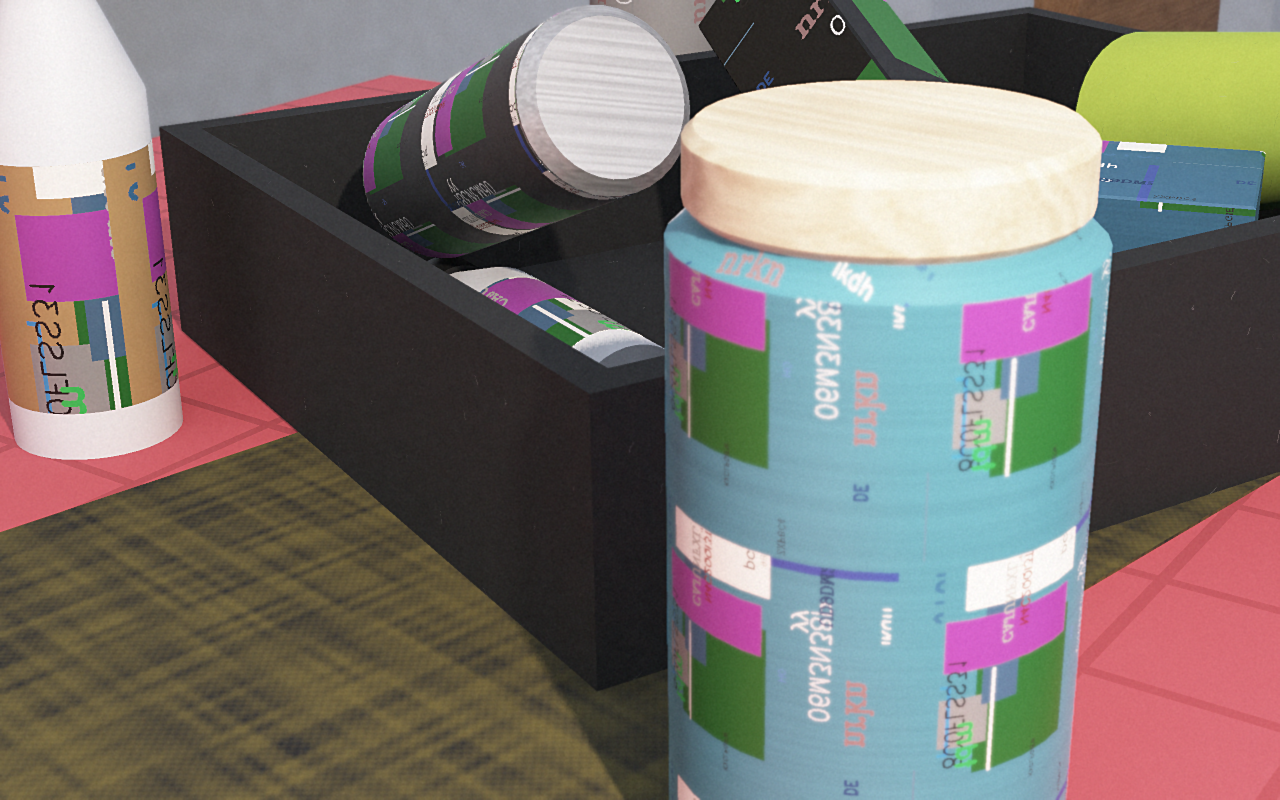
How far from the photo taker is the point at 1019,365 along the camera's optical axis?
0.301m

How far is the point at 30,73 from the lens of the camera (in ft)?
1.742

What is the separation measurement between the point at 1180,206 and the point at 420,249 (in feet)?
0.789

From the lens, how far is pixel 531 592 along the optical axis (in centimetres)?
45.8

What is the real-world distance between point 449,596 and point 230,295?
0.181 m

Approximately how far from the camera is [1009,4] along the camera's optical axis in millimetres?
3648

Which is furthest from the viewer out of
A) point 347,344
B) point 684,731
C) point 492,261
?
point 492,261

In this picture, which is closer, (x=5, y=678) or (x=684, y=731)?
(x=684, y=731)

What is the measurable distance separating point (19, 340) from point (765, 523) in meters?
0.324

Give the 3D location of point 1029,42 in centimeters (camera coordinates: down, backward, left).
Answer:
(-15.8, -82.8, -17.2)

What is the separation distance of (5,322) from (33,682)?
0.155 m

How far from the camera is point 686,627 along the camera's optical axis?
34.1 cm

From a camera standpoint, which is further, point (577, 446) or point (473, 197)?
point (473, 197)

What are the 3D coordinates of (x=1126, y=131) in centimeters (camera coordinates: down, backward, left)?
(-9.6, -66.7, -17.4)

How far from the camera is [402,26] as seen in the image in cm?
414.0

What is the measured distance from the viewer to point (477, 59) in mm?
4103

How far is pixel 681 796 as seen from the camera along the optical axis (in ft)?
1.172
